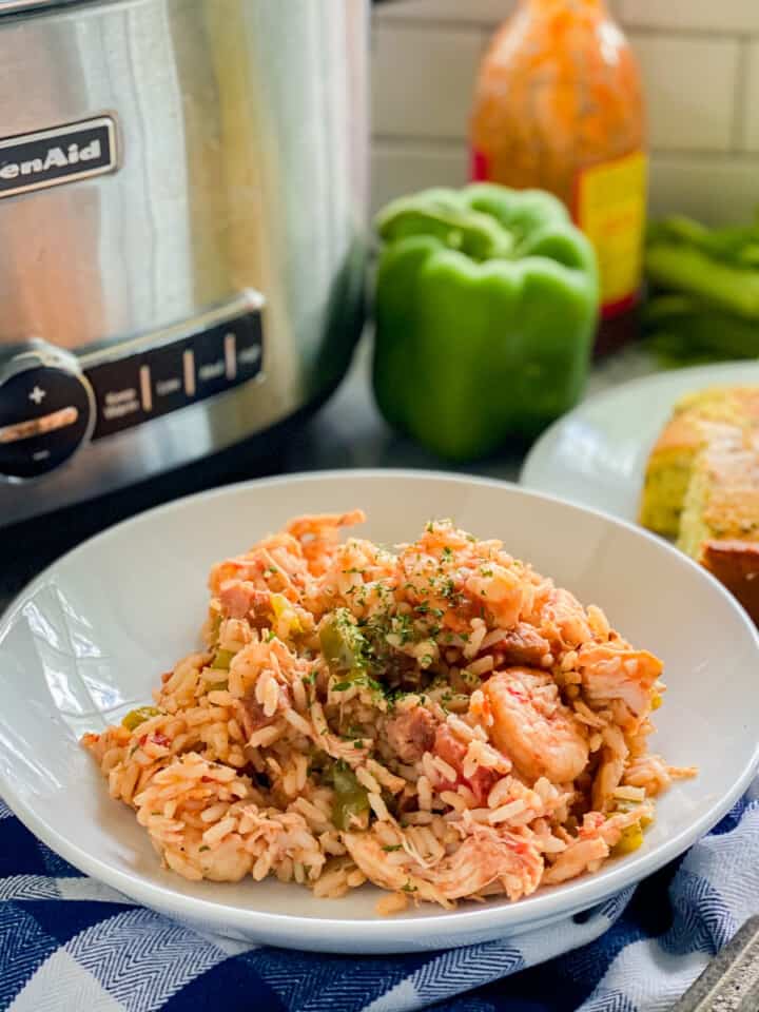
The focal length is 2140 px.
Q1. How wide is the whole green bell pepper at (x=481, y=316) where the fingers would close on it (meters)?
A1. 0.087 meters

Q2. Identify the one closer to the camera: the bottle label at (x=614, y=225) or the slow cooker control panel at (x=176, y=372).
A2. The slow cooker control panel

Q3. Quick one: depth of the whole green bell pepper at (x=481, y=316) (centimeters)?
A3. 82.8 centimeters

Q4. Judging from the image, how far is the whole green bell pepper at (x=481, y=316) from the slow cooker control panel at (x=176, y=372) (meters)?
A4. 0.154 meters

